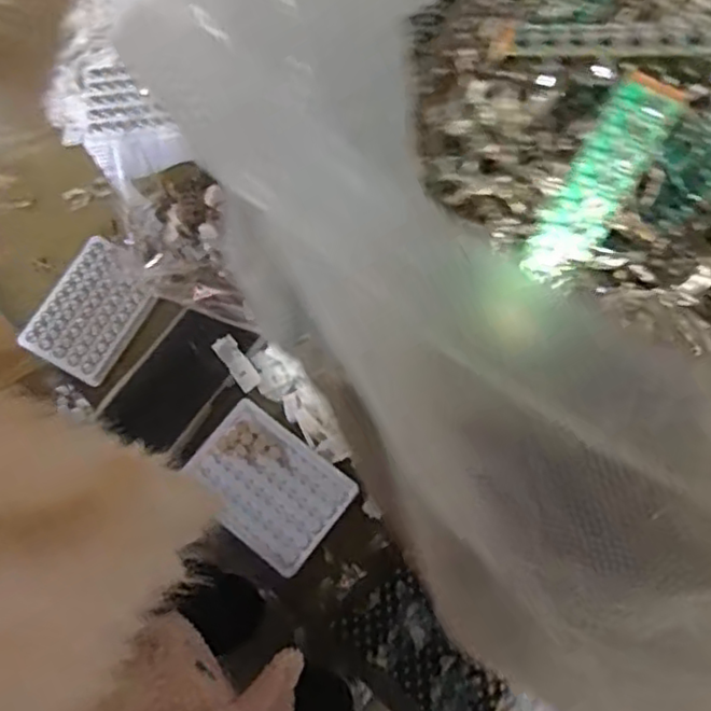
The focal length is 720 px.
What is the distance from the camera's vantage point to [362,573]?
620 millimetres

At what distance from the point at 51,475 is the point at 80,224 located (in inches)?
20.24

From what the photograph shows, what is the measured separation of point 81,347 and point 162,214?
0.15 meters

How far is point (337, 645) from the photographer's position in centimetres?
59.4

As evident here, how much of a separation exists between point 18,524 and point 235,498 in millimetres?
386

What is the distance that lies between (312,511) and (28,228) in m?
0.40

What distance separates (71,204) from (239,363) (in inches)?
9.63

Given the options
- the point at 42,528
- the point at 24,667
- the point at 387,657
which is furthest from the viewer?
the point at 387,657

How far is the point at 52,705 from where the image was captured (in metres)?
0.20

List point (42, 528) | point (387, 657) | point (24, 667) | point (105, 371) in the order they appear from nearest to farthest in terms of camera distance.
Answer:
point (24, 667)
point (42, 528)
point (387, 657)
point (105, 371)

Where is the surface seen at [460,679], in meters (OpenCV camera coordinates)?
(0.085, 0.263, 0.585)

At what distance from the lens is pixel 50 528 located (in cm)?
24.1

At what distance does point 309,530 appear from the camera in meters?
0.60

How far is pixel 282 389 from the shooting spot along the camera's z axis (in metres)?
0.66

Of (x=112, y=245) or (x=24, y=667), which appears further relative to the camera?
(x=112, y=245)

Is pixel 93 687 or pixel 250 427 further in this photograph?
pixel 250 427

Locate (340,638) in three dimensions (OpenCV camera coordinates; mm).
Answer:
(-12, 234, 595)

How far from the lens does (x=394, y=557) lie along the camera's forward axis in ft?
2.03

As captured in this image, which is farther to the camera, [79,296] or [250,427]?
[79,296]

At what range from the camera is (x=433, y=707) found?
0.58 m

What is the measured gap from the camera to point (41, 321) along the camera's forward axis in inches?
26.86

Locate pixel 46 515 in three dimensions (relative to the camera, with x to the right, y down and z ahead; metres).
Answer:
(-0.105, 0.054, 0.244)

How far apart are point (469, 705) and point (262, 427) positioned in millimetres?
282
